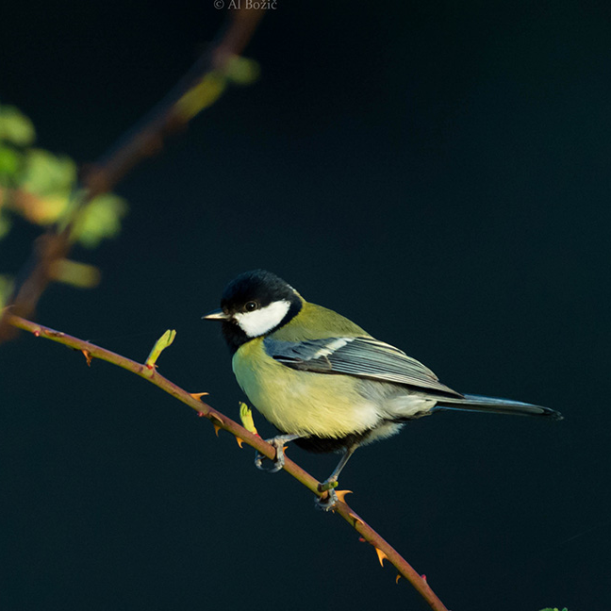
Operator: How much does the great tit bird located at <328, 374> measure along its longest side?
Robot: Around 5.3 in, longest side.
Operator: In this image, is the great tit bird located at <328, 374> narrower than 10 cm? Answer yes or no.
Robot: yes
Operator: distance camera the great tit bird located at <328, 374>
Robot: Depth: 16.4 in.
